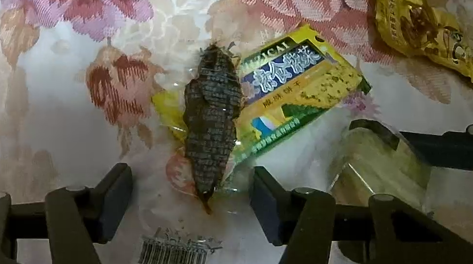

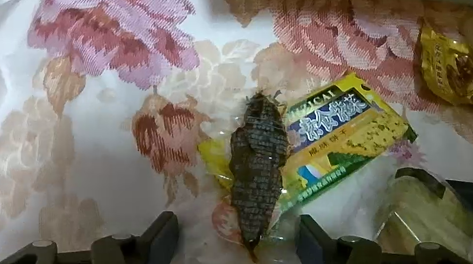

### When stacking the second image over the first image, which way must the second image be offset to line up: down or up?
Up.

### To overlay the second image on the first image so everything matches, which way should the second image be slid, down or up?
Up.

